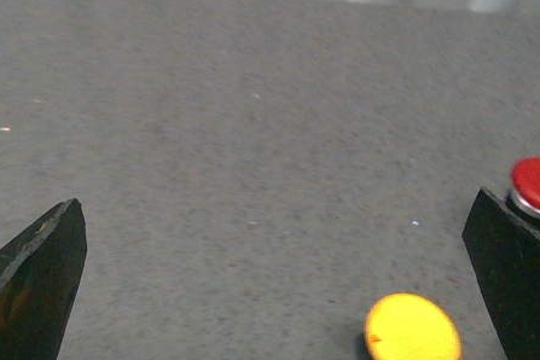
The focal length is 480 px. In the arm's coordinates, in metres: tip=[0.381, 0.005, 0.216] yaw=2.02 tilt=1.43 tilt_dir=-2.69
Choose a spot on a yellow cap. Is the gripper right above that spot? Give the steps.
Yellow cap: pixel (414, 340)
Spot straight below the gripper: below the picture
Offset right in the picture ≈ 0.073 m
Offset up in the picture ≈ 0.030 m
Picture right, in the arm's axes = (cos(yaw), sin(yaw)) = (cos(2.02), sin(2.02)) = (-0.434, 0.901)
Picture up, in the arm's axes = (-sin(yaw), cos(yaw)) = (-0.901, -0.434)
Move = offset right · picture right + offset up · picture up = 0.073 · (-0.434, 0.901) + 0.030 · (-0.901, -0.434) = (-0.059, 0.053) m
Target = tip + move = (0.381, 0.005) + (-0.059, 0.053) = (0.322, 0.058) m
Distance to move = √((-0.059)² + 0.053²) = 0.079 m
Lined up (within 0.02 m)? 0.079 ≥ 0.02, so no
